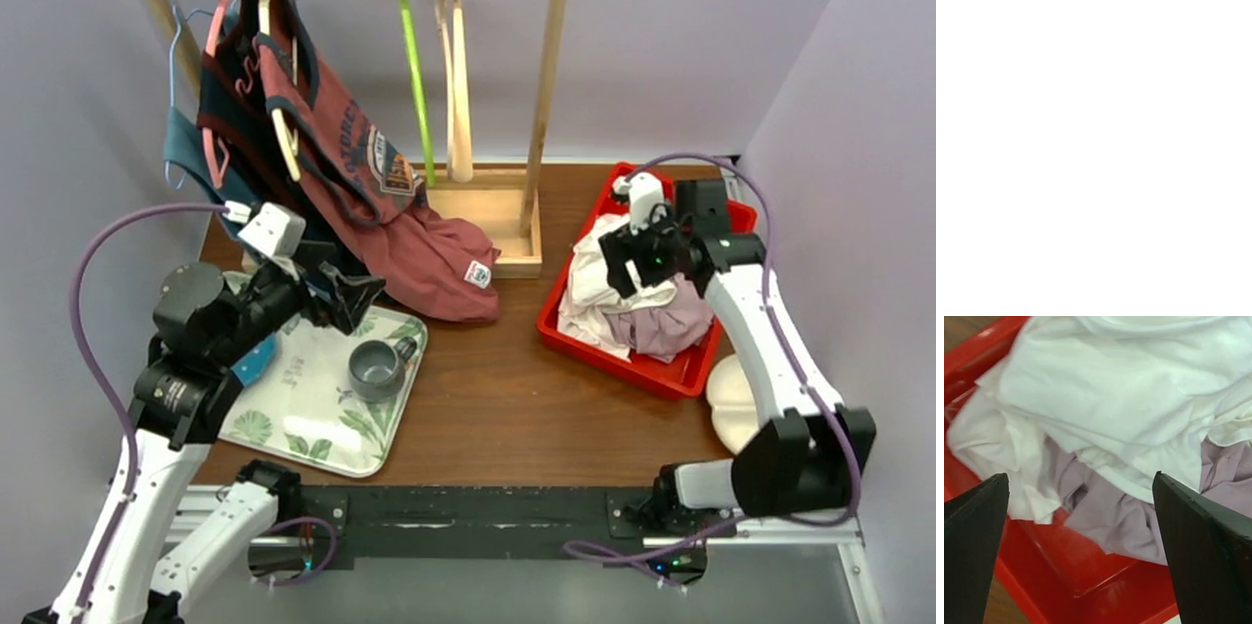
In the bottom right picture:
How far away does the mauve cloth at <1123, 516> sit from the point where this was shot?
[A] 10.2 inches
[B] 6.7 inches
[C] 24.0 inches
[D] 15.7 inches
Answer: [A]
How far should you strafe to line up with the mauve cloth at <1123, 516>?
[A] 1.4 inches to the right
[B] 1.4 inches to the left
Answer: [A]
